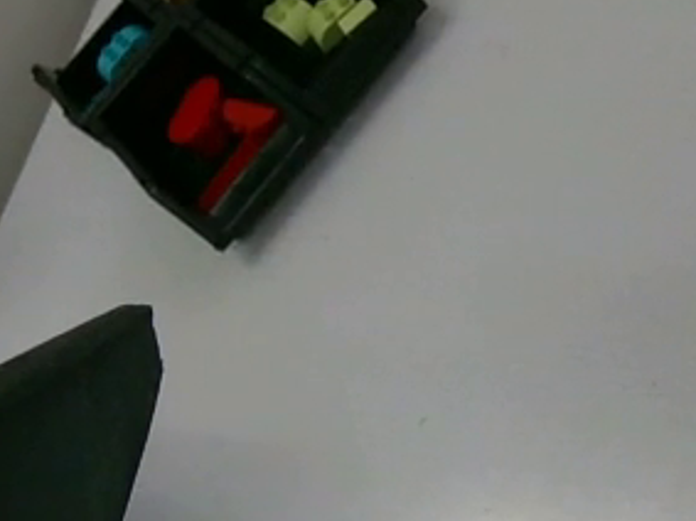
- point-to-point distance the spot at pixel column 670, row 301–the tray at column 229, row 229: 337 millimeters.
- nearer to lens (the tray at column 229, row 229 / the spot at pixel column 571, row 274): The spot at pixel column 571, row 274.
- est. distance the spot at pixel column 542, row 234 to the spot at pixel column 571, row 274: 37 millimeters.
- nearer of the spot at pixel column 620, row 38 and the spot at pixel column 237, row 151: The spot at pixel column 620, row 38.
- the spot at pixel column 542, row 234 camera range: 594 millimeters.
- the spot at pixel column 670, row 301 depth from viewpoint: 521 millimeters.
